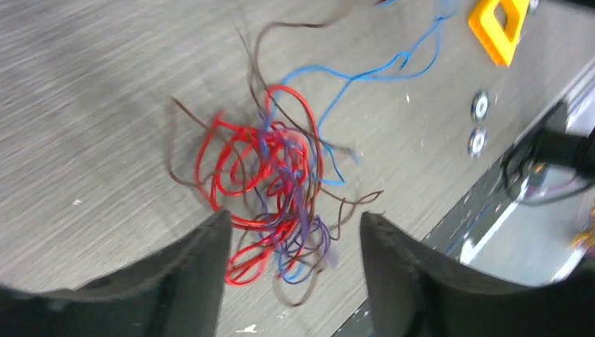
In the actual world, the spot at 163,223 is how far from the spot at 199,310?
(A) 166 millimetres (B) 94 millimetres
(A) 166 millimetres
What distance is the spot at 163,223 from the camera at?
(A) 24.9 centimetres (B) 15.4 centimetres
(A) 24.9 centimetres
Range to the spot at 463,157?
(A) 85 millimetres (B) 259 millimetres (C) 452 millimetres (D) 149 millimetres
(C) 452 millimetres
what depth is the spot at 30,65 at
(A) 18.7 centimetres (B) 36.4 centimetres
(A) 18.7 centimetres
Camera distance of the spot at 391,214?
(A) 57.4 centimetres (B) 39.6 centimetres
(B) 39.6 centimetres
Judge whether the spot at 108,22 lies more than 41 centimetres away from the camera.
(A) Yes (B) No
(B) No
